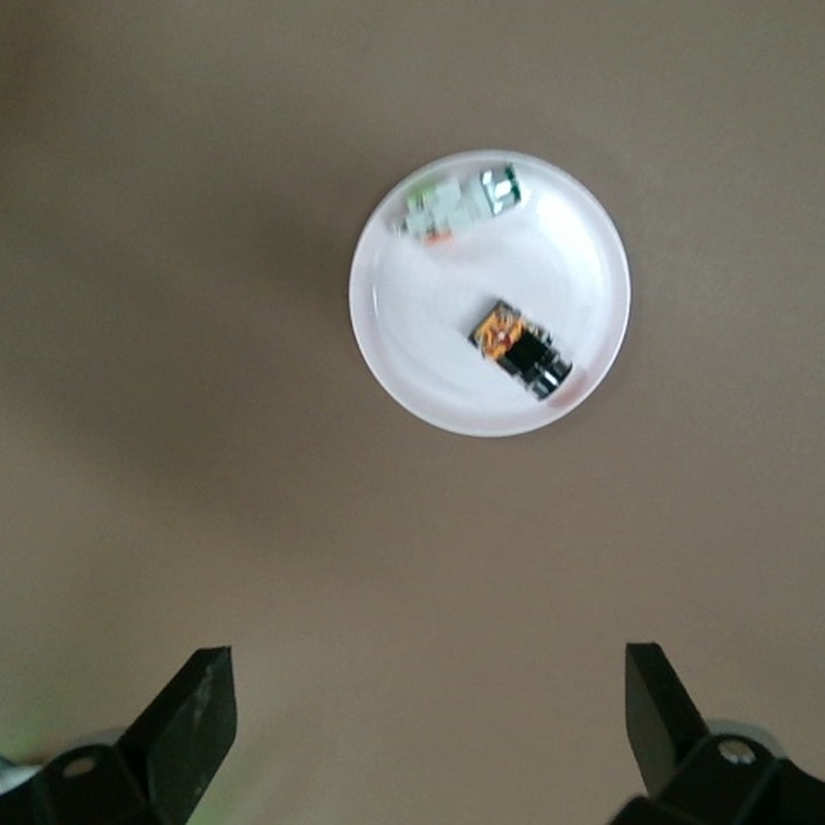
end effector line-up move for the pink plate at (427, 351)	1.8 cm to the left, 6.9 cm up.
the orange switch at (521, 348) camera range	43.4 cm.
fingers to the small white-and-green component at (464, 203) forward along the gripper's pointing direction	25.6 cm.
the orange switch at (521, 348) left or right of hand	Right.
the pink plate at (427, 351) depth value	46.2 cm.
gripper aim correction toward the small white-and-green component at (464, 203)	0.8 cm to the right, 15.9 cm up.
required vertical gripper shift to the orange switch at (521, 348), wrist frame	7.2 cm up.
